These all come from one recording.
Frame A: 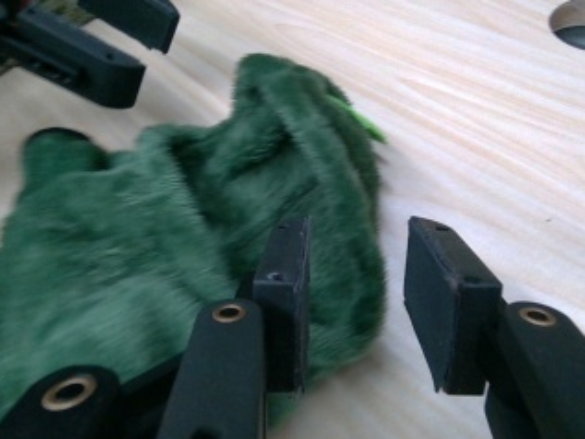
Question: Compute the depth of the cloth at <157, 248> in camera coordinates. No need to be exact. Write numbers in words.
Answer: eleven centimetres

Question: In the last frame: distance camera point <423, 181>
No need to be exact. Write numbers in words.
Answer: eighteen centimetres

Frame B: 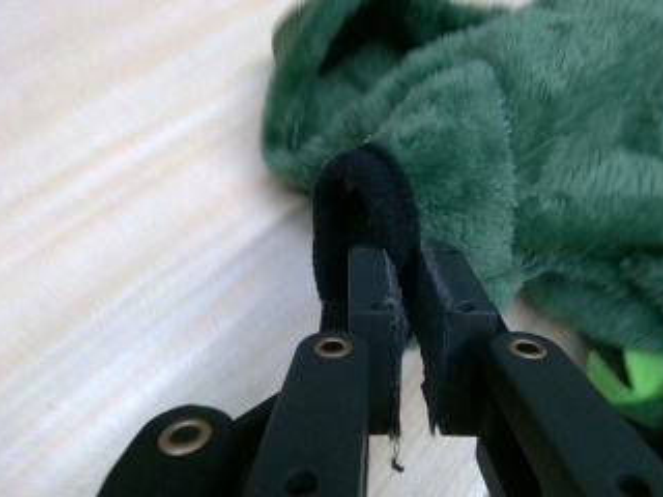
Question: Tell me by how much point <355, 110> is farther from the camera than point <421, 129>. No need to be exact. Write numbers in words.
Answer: five centimetres

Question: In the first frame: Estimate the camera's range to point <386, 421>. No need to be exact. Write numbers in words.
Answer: thirteen centimetres

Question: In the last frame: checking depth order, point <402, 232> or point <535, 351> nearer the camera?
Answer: point <535, 351>

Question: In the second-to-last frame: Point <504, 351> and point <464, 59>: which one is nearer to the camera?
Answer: point <504, 351>

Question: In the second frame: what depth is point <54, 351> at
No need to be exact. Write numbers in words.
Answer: fifteen centimetres

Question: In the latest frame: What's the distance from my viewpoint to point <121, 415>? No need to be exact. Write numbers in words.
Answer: fourteen centimetres

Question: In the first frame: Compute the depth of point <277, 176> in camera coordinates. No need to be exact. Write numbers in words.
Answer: fourteen centimetres

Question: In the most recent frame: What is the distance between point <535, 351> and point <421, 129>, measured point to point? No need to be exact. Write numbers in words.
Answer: six centimetres

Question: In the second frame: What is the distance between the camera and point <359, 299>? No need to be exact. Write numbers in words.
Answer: eight centimetres

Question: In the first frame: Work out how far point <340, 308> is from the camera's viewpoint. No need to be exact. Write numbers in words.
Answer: eleven centimetres

